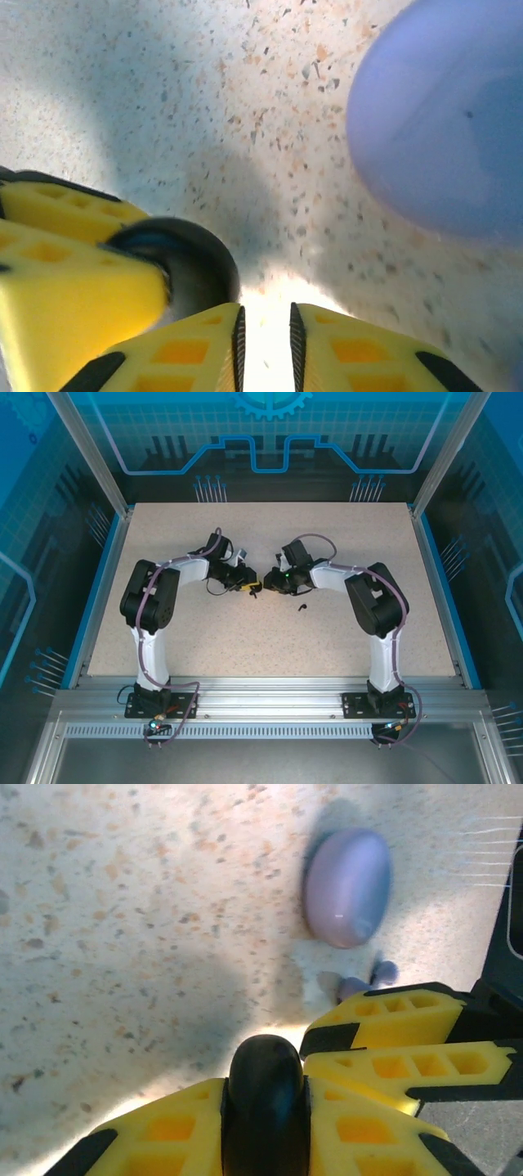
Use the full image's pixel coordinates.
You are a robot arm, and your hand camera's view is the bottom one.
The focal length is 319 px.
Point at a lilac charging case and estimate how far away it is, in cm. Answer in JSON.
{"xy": [347, 886], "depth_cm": 11.7}
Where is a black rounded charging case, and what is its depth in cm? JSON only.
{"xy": [263, 1066], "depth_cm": 7.8}
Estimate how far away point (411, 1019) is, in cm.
12.4
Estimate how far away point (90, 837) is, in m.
0.07
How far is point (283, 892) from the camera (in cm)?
11.9
